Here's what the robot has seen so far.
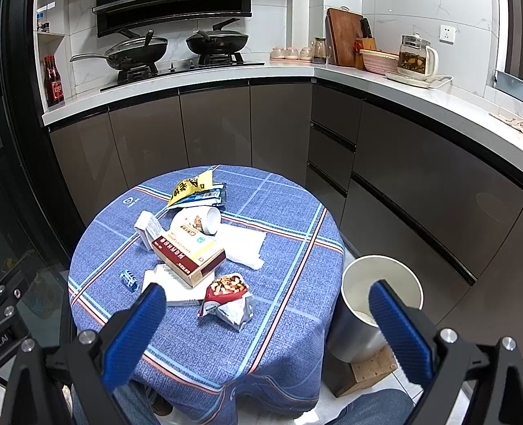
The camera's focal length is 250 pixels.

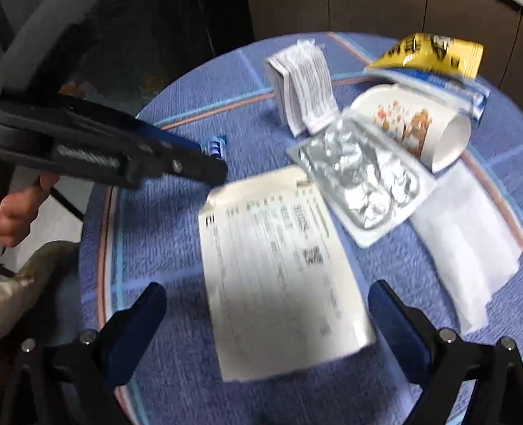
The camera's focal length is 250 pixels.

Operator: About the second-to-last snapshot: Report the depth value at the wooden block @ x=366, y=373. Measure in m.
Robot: 0.53 metres
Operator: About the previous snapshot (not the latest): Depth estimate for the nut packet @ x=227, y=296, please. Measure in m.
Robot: 0.32 metres
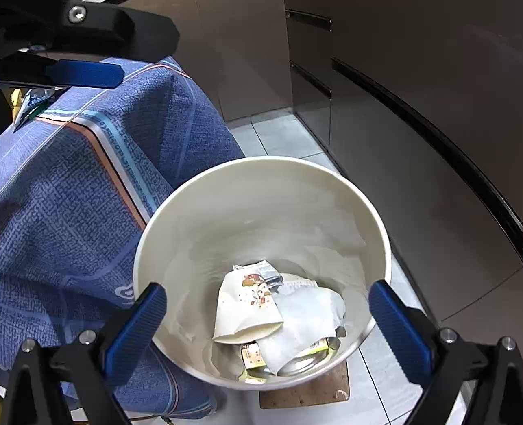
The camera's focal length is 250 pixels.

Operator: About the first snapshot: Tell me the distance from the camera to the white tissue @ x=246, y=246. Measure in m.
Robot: 0.43 metres
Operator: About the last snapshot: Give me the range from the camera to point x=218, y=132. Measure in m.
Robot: 0.33 metres
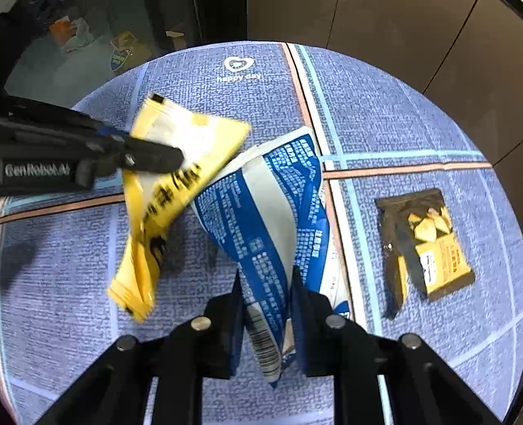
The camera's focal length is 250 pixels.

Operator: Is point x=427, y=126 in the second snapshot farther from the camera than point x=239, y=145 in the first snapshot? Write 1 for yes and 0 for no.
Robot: 0
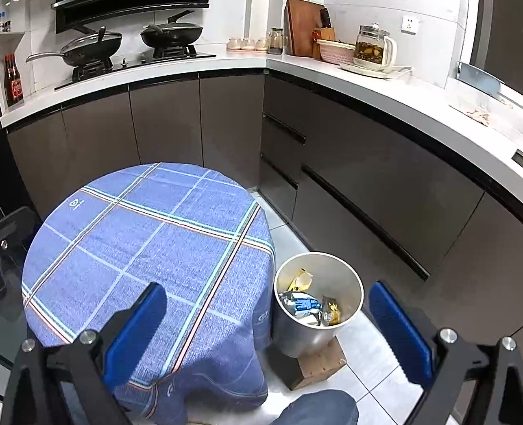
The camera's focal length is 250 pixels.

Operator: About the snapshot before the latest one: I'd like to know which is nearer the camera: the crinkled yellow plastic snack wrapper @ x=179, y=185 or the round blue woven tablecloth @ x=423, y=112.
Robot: the crinkled yellow plastic snack wrapper
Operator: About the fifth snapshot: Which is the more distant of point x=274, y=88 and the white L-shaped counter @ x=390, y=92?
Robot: point x=274, y=88
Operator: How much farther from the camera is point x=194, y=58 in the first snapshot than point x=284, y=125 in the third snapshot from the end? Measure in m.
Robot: 0.20 metres
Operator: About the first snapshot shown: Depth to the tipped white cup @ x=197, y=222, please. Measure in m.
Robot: 0.45 metres
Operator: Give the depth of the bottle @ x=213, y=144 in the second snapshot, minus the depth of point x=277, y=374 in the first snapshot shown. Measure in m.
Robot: -0.12 metres
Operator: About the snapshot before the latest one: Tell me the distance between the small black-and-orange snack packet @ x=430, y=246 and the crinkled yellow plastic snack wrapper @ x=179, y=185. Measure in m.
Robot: 0.16 metres
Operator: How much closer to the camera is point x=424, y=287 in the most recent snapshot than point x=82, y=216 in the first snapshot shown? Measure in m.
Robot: 0.42 metres
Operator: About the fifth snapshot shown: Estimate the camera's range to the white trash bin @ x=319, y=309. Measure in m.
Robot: 0.59 metres
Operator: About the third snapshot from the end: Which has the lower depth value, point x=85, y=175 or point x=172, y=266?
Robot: point x=85, y=175
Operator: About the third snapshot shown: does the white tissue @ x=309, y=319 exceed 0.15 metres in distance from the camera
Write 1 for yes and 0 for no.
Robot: 1
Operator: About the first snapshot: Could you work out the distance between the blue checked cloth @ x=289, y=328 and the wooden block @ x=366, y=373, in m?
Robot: 0.42 metres
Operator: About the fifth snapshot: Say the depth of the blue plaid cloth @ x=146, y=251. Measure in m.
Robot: 0.43 metres
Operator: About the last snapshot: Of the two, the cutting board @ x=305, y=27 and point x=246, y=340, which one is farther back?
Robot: the cutting board @ x=305, y=27
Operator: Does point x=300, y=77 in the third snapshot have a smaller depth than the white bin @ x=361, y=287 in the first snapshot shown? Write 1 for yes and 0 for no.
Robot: 0
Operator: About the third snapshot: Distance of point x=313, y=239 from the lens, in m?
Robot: 0.27 metres
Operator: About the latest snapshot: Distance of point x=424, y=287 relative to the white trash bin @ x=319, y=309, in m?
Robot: 0.35 metres
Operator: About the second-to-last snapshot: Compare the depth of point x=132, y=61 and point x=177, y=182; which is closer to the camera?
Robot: point x=177, y=182
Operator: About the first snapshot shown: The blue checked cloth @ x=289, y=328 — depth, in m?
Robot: 0.32 metres
